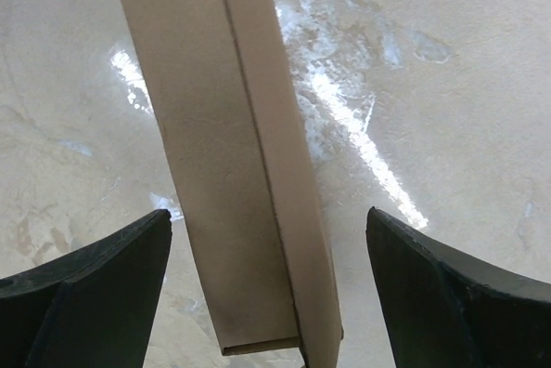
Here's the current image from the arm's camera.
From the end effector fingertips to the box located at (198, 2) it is 8.3 centimetres.
